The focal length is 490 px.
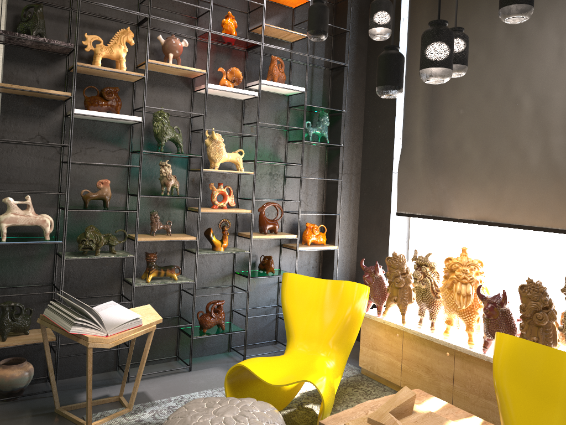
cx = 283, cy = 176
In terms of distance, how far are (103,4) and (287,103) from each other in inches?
74.2

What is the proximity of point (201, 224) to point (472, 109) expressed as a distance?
2.46 metres

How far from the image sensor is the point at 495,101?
382 cm

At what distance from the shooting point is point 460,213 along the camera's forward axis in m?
4.02

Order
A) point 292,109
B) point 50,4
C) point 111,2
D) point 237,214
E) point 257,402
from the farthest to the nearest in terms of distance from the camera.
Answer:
point 292,109 → point 237,214 → point 111,2 → point 50,4 → point 257,402

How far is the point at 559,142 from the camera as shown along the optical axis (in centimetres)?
340

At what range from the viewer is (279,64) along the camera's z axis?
4.40m

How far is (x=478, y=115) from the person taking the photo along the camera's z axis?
3.93m

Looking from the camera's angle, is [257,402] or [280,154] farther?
[280,154]

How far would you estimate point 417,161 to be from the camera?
4.42m

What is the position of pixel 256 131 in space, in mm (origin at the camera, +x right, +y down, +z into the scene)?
(-231, -388, 4218)

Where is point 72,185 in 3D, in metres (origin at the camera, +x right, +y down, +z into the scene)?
(-1.57, 0.06, 3.64)

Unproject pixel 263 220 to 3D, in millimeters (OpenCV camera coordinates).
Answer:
(-171, 389, 4377)

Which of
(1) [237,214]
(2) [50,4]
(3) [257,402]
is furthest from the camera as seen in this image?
(1) [237,214]

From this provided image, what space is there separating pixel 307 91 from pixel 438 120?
131 centimetres

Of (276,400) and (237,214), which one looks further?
(237,214)

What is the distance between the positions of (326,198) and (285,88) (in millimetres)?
1268

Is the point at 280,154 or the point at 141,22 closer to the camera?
the point at 141,22

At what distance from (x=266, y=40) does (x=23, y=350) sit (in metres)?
3.21

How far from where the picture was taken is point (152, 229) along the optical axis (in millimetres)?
3870

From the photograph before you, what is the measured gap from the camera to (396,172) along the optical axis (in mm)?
4688

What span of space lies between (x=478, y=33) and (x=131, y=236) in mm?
3207

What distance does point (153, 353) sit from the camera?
4.01m
